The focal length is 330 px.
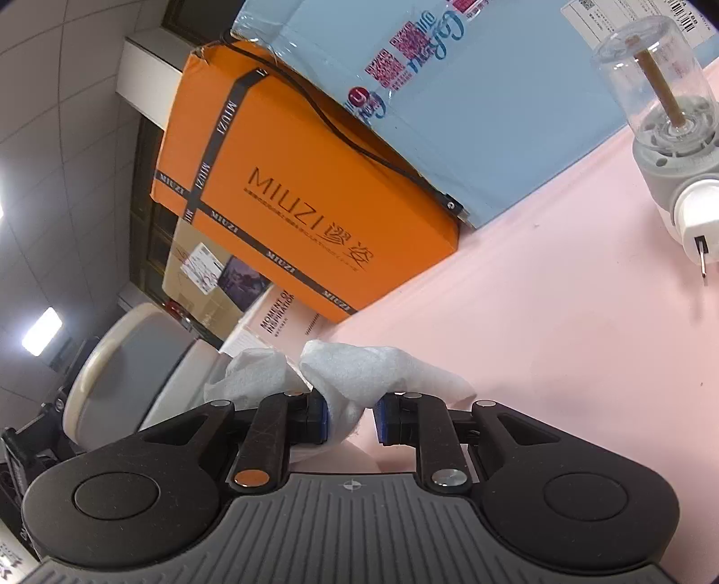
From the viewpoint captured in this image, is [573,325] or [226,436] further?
[573,325]

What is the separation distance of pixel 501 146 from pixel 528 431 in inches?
8.97

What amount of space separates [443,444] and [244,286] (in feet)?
1.591

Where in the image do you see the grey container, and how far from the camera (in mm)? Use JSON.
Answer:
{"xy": [130, 373], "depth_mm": 105}

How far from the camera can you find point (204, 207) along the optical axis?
33.8cm

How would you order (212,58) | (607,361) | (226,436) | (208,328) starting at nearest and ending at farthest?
1. (226,436)
2. (607,361)
3. (212,58)
4. (208,328)

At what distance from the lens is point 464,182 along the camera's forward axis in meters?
0.256

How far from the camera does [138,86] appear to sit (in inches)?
61.66

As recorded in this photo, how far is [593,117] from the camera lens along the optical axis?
178 mm

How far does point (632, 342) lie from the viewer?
105 mm

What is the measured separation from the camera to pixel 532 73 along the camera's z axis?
0.175 metres

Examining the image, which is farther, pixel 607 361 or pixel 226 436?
pixel 607 361

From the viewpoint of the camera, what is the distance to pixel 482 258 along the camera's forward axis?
0.820 feet

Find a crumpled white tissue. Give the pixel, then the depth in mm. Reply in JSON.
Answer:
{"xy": [364, 373], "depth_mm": 107}

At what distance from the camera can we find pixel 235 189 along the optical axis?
30.9 centimetres

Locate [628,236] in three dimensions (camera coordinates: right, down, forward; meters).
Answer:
(0.149, -0.035, 0.133)

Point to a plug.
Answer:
(670, 130)

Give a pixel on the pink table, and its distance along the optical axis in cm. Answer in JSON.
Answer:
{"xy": [562, 337], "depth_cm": 14.3}

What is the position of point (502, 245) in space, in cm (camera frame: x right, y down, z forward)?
(11.5, -4.3, 23.8)

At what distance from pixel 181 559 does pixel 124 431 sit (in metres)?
0.092

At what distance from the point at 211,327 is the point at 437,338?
0.612 meters
